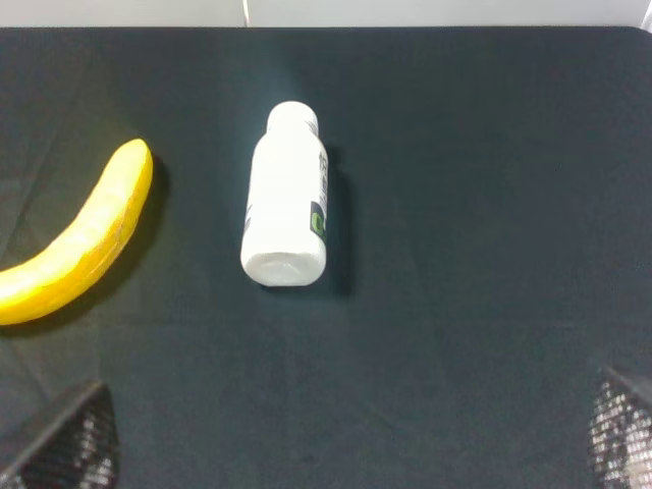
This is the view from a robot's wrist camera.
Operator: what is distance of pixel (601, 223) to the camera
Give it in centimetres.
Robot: Close to 49.1 cm.
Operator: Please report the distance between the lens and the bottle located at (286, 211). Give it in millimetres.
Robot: Approximately 421 mm.
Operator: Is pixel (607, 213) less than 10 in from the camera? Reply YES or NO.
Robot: NO.
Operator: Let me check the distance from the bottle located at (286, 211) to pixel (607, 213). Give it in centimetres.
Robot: Just about 26.2 cm.
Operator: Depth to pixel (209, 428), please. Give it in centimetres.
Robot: 38.1 cm from the camera.
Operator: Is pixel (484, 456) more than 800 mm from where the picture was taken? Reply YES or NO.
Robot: NO.
